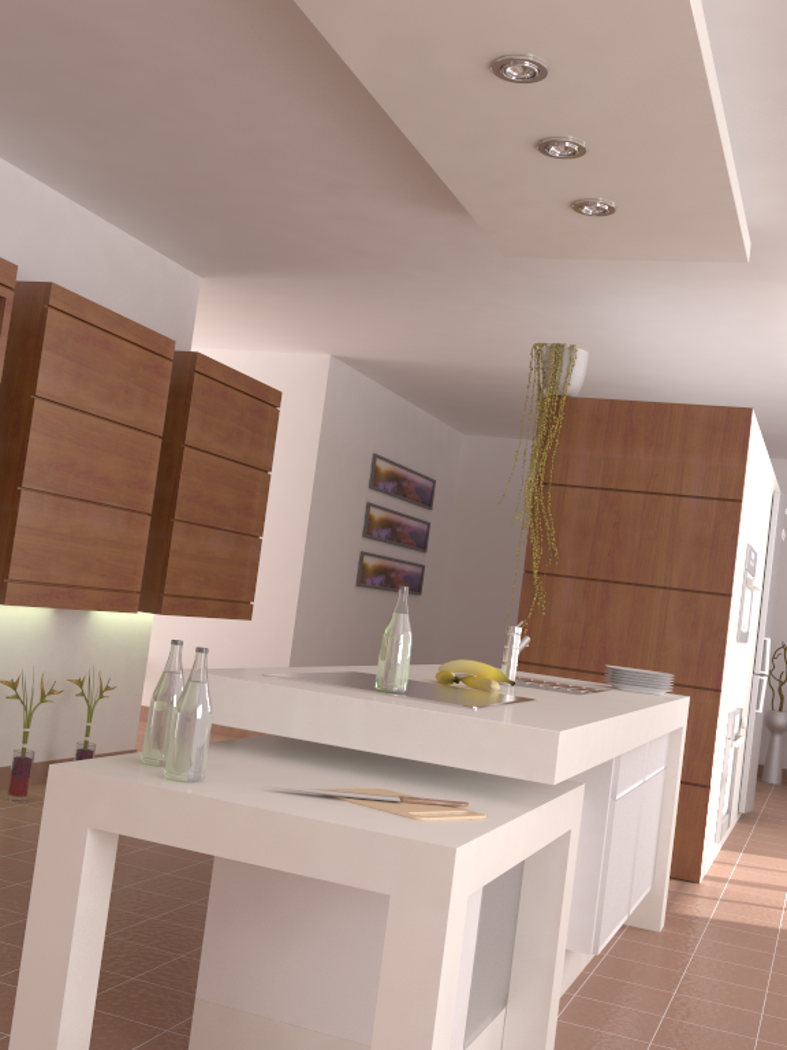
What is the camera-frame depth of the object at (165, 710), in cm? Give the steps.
Opposite edges: (180, 640), (149, 765)
Real size across the line of sight ≈ 23.8 cm
Size in the image = √((180 − 149)² + (765 − 640)²) = 129 px
Focal length ≈ 1210 px
Depth = focal length × real size ÷ size in the image = 1210 × 23.8 ÷ 129 = 223.2 cm
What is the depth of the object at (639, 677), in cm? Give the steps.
Opposite edges: (606, 673), (674, 678)
Real size across the line of sight ≈ 23.5 cm
Size in the image = √((674 − 606)² + (678 − 673)²) = 68 px
Depth = focal length × real size ÷ size in the image = 1210 × 23.5 ÷ 68 = 418.2 cm
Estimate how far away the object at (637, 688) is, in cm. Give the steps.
Opposite edges: (611, 686), (673, 687)
Real size across the line of sight ≈ 21.4 cm
Size in the image = √((673 − 611)² + (687 − 686)²) = 62 px
Depth = focal length × real size ÷ size in the image = 1210 × 21.4 ÷ 62 = 417.6 cm
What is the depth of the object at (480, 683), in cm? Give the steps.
Opposite edges: (454, 677), (499, 688)
Real size across the line of sight ≈ 12.0 cm
Size in the image = √((499 − 454)² + (688 − 677)²) = 46 px
Depth = focal length × real size ÷ size in the image = 1210 × 12.0 ÷ 46 = 315.7 cm
